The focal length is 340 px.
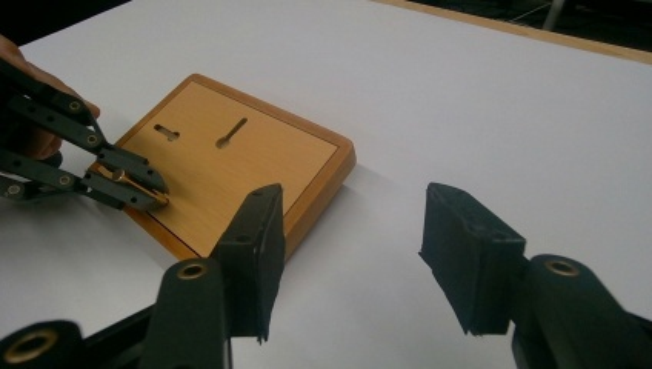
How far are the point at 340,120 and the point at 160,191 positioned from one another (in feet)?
0.506

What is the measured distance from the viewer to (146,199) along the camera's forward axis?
0.665 ft

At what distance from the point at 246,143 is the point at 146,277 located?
0.109 m

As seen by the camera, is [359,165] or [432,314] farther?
[359,165]

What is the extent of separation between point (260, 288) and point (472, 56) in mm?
350

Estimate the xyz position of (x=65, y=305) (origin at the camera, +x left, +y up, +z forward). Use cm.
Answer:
(15.8, -7.4, 20.2)

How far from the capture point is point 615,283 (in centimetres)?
18.7

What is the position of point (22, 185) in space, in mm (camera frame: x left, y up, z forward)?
(167, -1, 183)

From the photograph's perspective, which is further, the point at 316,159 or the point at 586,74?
the point at 586,74

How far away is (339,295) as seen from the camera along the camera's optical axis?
0.194m

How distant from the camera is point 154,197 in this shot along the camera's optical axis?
0.209 m

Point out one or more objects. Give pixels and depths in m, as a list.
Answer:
- pin (126, 179): 0.202 m

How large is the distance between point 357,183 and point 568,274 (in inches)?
7.29

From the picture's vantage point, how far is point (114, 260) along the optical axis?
219 millimetres

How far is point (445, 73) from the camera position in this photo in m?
0.325

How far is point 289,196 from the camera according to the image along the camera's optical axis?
0.692 feet

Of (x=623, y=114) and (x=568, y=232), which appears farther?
(x=623, y=114)

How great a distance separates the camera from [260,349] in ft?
0.584
